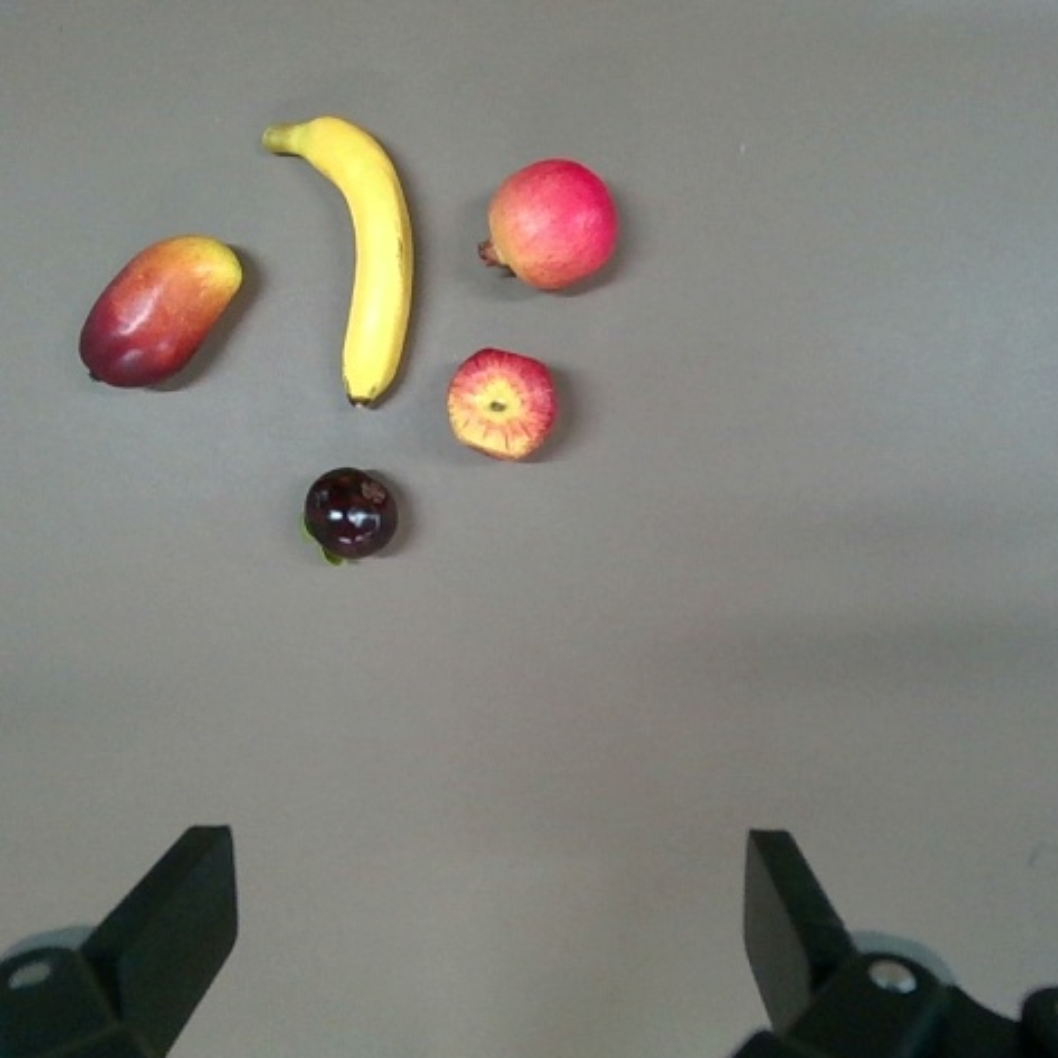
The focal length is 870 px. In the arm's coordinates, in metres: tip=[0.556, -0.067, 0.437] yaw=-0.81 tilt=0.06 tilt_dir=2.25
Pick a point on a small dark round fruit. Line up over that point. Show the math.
Small dark round fruit: at (350, 508)
Spot straight below the gripper: (566, 582)
Gap right in the picture ≈ -0.136 m
Gap up in the picture ≈ 0.055 m
Picture right, in the arm's axes = (cos(yaw), sin(yaw)) = (cos(-0.81), sin(-0.81)) = (0.689, -0.724)
Picture up, in the arm's axes = (-sin(yaw), cos(yaw)) = (0.724, 0.689)
Move = gap right · picture right + gap up · picture up = -0.136 · (0.689, -0.724) + 0.055 · (0.724, 0.689) = (-0.054, 0.136) m
Goal = tip + move = (0.556, -0.067) + (-0.054, 0.136) = (0.502, 0.069) m
Distance to move = √((-0.054)² + 0.136²) = 0.146 m
Lined up before the move (within 0.02 m)? 0.146 ≥ 0.02, so no
